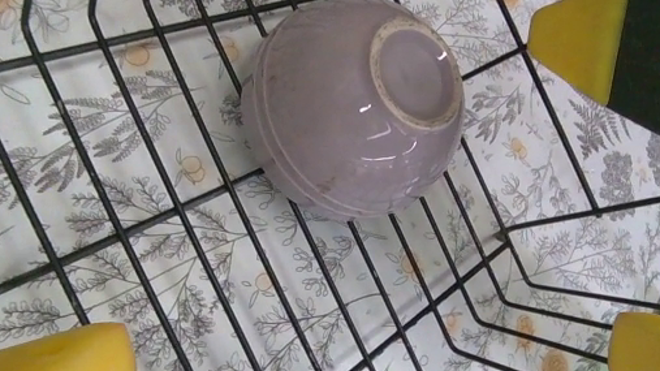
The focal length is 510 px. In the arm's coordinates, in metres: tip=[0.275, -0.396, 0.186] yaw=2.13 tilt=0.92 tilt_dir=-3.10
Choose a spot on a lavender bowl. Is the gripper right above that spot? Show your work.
Lavender bowl: at (352, 96)
Going straight down, the gripper lands at: (170, 333)
Gap right in the picture: about 0.045 m
Gap up in the picture: about 0.091 m
Picture right, in the arm's axes = (cos(yaw), sin(yaw)) = (cos(2.13), sin(2.13)) = (-0.531, 0.848)
Picture up, in the arm's axes = (-sin(yaw), cos(yaw)) = (-0.848, -0.531)
Move = gap right * picture right + gap up * picture up = 0.045 * (-0.531, 0.848) + 0.091 * (-0.848, -0.531) = (-0.101, -0.010) m
New position = tip + move = (0.275, -0.396) + (-0.101, -0.010) = (0.174, -0.406) m
Length of the move = sqrt((-0.101)^2 + (-0.010)^2) = 0.101 m
Lined up (within 0.02 m)? 0.101 >= 0.02, so no
